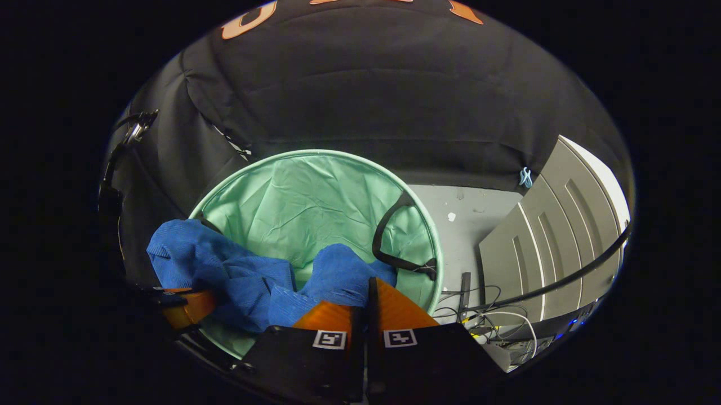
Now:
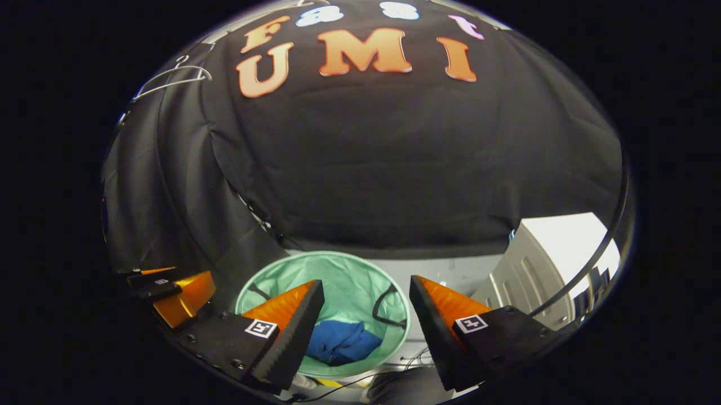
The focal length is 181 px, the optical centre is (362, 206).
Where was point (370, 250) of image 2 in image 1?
hidden
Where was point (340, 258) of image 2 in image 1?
[323, 158]
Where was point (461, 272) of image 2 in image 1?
[471, 204]
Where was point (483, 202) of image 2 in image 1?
[496, 128]
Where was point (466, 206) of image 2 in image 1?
[478, 129]
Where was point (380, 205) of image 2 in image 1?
[378, 117]
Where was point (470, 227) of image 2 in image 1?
[480, 155]
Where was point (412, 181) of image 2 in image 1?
[416, 90]
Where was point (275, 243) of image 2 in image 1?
hidden
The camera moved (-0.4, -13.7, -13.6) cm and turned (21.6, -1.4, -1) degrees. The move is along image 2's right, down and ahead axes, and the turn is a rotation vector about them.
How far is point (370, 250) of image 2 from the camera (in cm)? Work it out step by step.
Match in image 1: hidden, so can't triangulate
Depth by eye ~ 107.5 cm
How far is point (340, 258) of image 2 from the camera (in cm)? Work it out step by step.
Match in image 1: (323, 158)
Lens distortion: too large to triangulate
Depth by eye ~ 47.2 cm
